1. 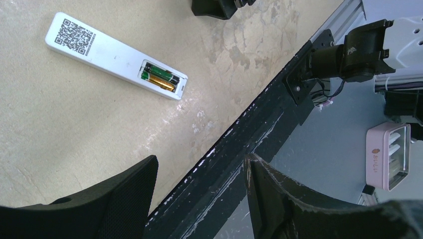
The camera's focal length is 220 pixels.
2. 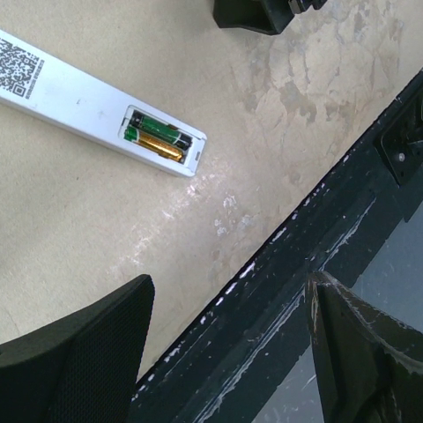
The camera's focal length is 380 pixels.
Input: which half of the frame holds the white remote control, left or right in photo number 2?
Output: left
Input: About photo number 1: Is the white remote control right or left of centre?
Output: left
